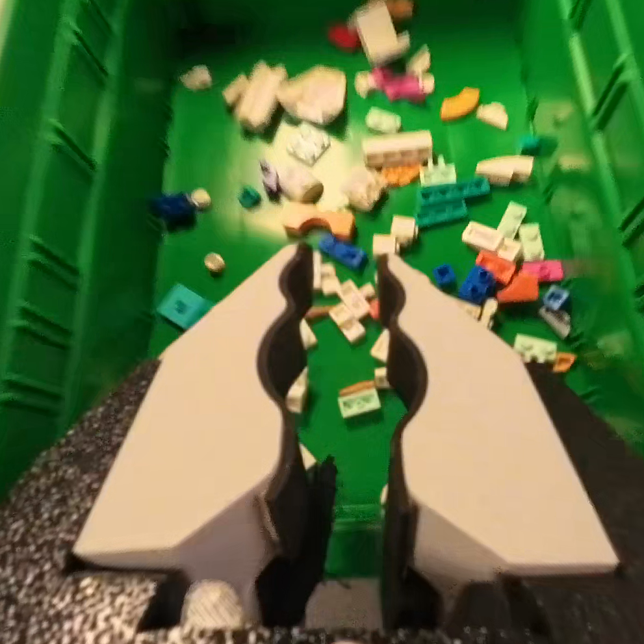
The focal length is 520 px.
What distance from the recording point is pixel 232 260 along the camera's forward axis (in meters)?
0.246

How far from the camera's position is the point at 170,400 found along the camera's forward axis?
8.8 cm

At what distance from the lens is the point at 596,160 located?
0.183 metres

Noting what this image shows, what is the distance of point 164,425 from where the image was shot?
0.083 meters

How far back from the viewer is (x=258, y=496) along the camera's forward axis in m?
0.071

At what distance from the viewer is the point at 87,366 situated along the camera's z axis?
0.197 m

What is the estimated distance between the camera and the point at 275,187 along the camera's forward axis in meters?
0.248

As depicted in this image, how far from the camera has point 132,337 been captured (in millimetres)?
227

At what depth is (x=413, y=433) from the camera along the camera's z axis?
0.263 feet
